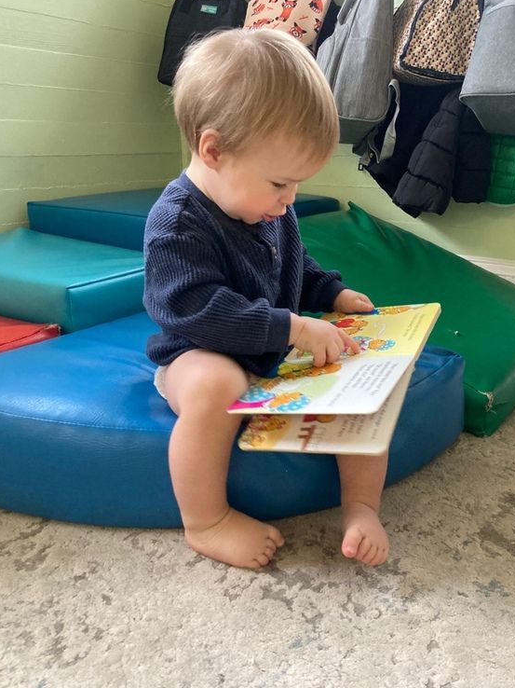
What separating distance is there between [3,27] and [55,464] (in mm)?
1493

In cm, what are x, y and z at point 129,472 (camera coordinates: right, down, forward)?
(-18, 18, 93)

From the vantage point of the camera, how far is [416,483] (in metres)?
1.07

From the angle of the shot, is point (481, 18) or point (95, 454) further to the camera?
point (481, 18)

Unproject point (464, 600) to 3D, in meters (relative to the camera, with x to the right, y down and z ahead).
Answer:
(0.25, 0.32, 0.81)

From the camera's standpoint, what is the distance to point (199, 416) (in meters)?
0.85

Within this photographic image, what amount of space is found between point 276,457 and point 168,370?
0.65ft

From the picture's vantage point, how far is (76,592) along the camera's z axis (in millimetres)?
841

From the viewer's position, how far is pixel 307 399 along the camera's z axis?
81 centimetres

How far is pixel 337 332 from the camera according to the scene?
951 millimetres

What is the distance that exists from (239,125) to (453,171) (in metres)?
1.00

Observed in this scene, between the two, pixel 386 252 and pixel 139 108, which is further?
pixel 139 108

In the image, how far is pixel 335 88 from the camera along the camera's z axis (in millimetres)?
1655

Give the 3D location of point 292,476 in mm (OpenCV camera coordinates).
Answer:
(50, 188, 937)

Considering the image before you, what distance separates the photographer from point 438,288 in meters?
1.57

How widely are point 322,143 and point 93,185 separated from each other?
1548mm

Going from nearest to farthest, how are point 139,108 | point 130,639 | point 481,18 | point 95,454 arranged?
point 130,639
point 95,454
point 481,18
point 139,108

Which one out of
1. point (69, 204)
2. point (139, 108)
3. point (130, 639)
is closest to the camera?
point (130, 639)

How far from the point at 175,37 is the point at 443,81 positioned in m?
0.98

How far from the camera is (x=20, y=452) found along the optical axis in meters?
0.95

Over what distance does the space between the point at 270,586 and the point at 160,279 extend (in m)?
0.43

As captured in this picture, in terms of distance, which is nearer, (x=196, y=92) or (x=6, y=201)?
(x=196, y=92)

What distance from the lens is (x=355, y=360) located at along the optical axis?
36.5 inches
